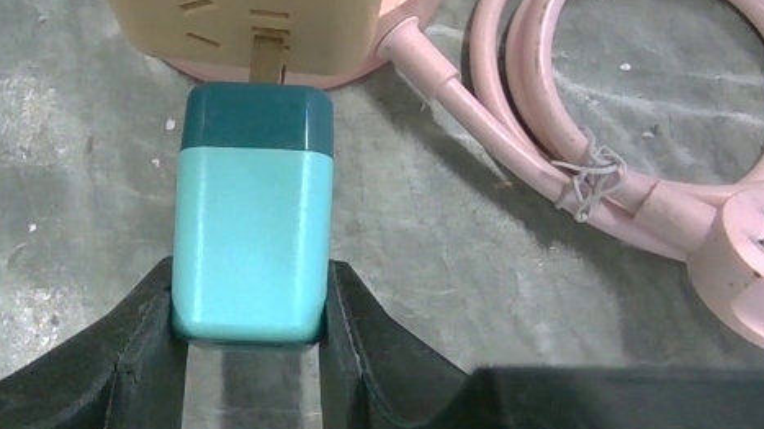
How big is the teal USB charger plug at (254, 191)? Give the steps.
Real size ~ 4.4 cm
Edge pixels: (246, 344), (260, 84)
Size in pixels = sqrt((260 - 246)**2 + (344 - 84)**2) = 260 px
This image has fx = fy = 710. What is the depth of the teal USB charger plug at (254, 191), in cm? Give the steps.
Distance = focal length * real size / size in pixels = 710 * 4.4 / 260 = 12.0 cm
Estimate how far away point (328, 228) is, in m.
0.12
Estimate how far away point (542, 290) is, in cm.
17.7
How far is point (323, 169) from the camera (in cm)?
12.1
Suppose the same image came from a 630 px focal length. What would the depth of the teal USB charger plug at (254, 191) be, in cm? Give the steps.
Distance = focal length * real size / size in pixels = 630 * 4.4 / 260 = 10.7 cm
